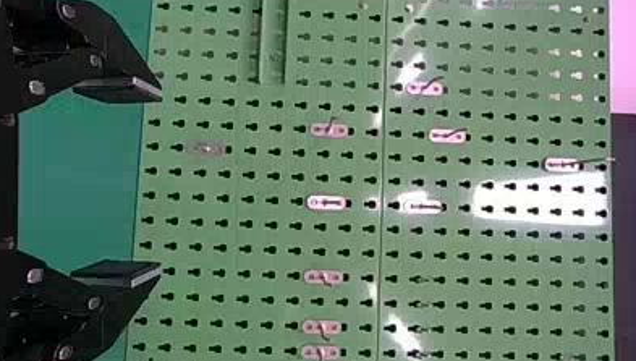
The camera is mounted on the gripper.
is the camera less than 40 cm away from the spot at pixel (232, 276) No.
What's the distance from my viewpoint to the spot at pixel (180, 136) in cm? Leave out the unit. 78.4
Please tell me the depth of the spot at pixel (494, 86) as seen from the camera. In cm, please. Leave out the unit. 83.3
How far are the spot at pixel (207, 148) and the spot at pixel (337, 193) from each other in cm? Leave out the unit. 31.1
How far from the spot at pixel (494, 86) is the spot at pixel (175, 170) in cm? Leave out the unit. 77.6
